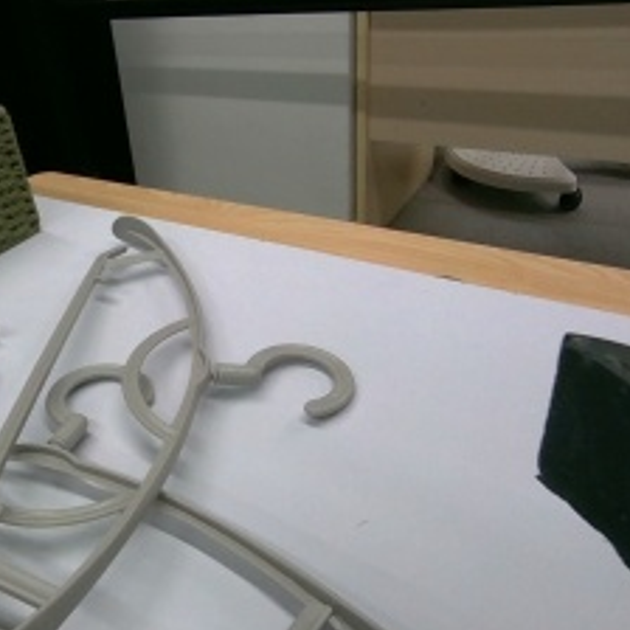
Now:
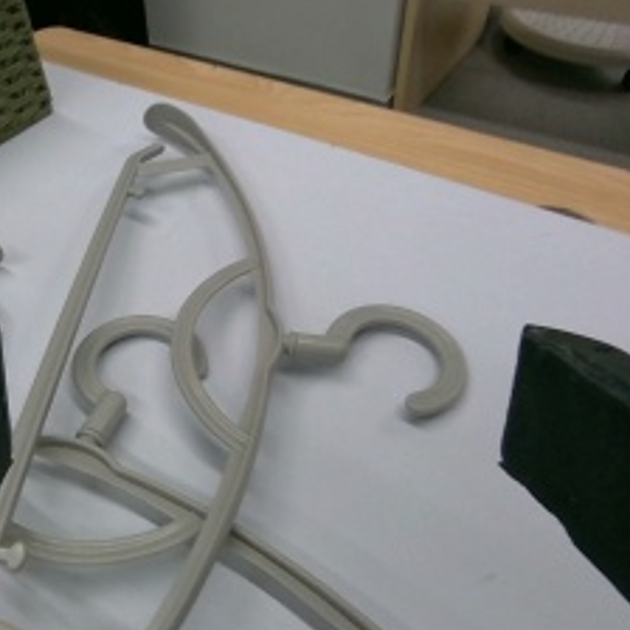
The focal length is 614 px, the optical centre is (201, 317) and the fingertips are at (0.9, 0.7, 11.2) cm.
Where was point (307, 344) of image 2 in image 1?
[229, 371]
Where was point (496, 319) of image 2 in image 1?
[381, 350]
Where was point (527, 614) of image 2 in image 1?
[391, 545]
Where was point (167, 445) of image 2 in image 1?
[119, 453]
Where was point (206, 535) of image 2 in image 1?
[137, 498]
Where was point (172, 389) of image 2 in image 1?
[124, 413]
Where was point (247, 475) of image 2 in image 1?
[172, 460]
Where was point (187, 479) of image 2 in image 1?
[131, 472]
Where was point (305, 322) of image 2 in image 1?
[229, 359]
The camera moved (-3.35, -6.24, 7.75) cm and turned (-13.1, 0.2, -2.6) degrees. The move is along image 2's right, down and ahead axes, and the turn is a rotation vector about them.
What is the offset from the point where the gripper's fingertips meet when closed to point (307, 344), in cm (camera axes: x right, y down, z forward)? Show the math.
In image 1: (229, 371)
Lens distortion: small
Corrected for the turn = (229, 371) rotated by (13.1, -0.2, 2.6) degrees = (228, 231)
Parallax in y = 231 - 344 = -113 px
Pixels from centre = 231 - 317 = -86 px
Depth = (focal length · move down - pixels from centre · move ahead) / parallax = (614 · (-6.24) - (-86) · 7.75) / (-113) = (-3831.36 - (-666.5)) / (-113) = -3164.86 / (-113) = 28.0 cm
Right of the camera = (x - centre x) · depth / focal length = (307 - 201) · 28.0 / 614 = 4.8 cm
Down from the camera = (y - centre y) · depth / focal length = (344 - 317) · 28.0 / 614 = 1.2 cm
From the fingertips = (right, down, depth) - fingertips = (4.8, 1.2, 28.0) - (0.9, 0.7, 11.2) = (3.9, 0.5, 16.8) cm
Would closing now pinch that exact spot? no
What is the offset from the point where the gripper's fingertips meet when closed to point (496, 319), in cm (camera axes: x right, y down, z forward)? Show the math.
In image 1: (381, 350)
Lens distortion: small
Corrected for the turn = (381, 350) rotated by (13.1, -0.2, 2.6) degrees = (382, 217)
Parallax in x = 382 - 496 = -114 px
Pixels from centre = 382 - 201 = 181 px
Depth = (focal length · move right - pixels from centre · move ahead) / parallax = (614 · (-3.35) - 181 · 7.75) / (-114) = (-2056.9 - 1402.75) / (-114) = -3459.65 / (-114) = 30.3 cm
Right of the camera = (x - centre x) · depth / focal length = (496 - 201) · 30.3 / 614 = 14.6 cm
Down from the camera = (y - centre y) · depth / focal length = (319 - 317) · 30.3 / 614 = 0.1 cm
From the fingertips = (right, down, depth) - fingertips = (14.6, 0.1, 30.3) - (0.9, 0.7, 11.2) = (13.7, -0.6, 19.1) cm
Would closing now pinch that exact spot? no
